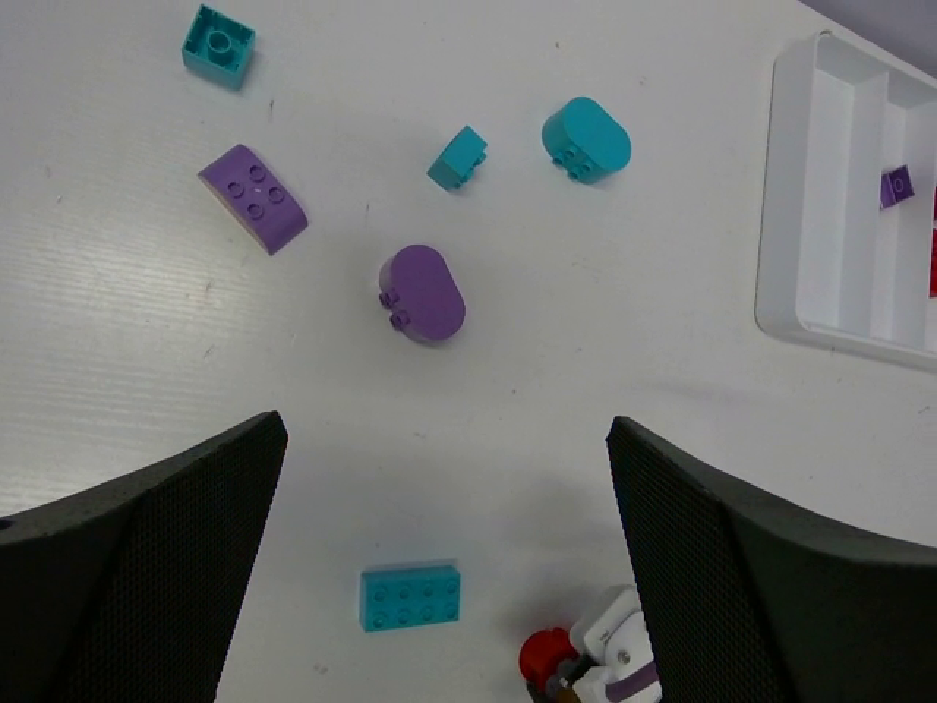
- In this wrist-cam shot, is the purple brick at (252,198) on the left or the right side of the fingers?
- left
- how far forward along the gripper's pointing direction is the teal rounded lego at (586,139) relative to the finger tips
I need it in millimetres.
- 298 millimetres
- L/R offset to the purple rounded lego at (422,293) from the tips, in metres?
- 0.024 metres to the left
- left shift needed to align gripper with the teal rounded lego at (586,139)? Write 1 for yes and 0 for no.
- 0
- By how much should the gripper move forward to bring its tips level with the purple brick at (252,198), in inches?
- 7.9 inches
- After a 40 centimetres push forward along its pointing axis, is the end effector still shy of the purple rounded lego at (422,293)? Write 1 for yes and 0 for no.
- 0
